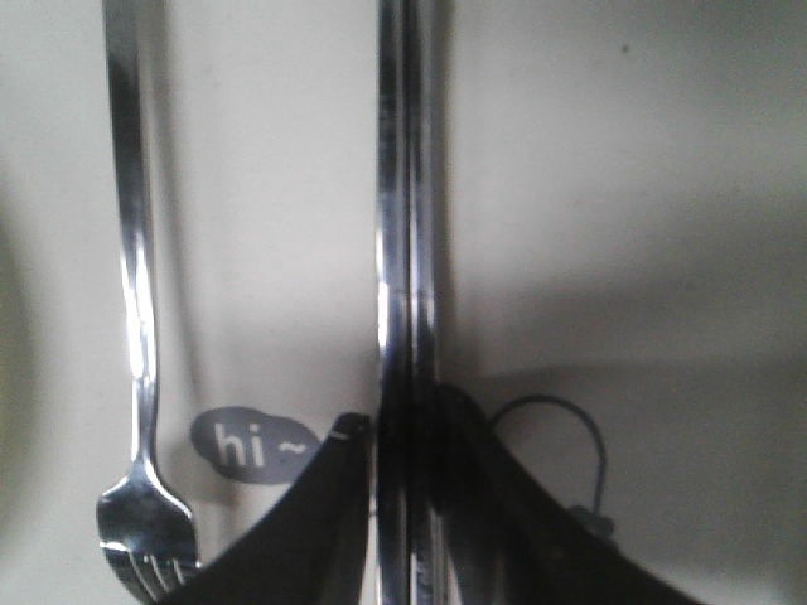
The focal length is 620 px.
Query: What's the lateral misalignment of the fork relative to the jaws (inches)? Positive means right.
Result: -2.2
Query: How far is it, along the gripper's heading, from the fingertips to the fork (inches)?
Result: 0.3
